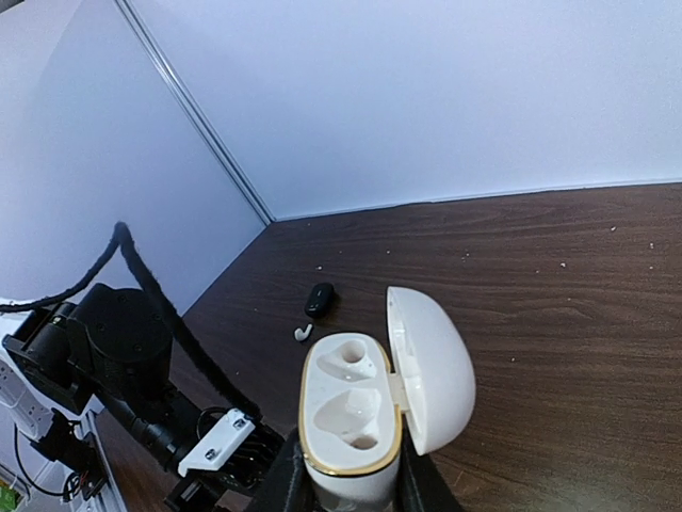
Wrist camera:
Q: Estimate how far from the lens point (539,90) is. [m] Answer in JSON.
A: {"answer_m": 0.418}
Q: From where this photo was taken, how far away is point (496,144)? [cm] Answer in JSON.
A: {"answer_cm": 51.6}
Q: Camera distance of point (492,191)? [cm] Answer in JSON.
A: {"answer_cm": 56.6}
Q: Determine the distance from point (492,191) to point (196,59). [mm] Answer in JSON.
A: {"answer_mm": 736}
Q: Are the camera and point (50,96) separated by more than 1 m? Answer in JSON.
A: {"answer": false}
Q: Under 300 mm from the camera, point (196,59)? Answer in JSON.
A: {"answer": false}
